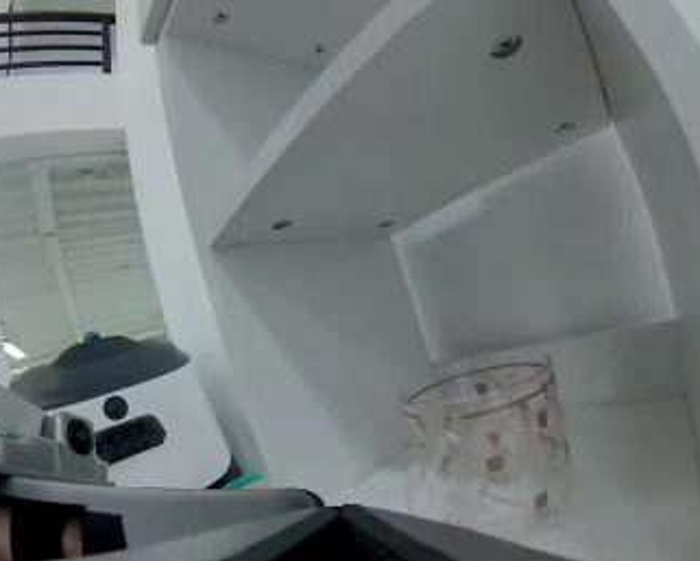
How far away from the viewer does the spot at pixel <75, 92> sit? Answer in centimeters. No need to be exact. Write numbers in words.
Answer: One hundred forty-five centimetres
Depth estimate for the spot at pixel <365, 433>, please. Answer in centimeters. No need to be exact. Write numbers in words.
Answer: Twenty-eight centimetres
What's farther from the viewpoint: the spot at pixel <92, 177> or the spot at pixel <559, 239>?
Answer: The spot at pixel <92, 177>
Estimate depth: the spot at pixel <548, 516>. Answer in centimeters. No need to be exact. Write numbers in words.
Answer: Fourteen centimetres
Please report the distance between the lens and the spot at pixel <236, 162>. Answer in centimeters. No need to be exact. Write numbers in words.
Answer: Twenty-nine centimetres
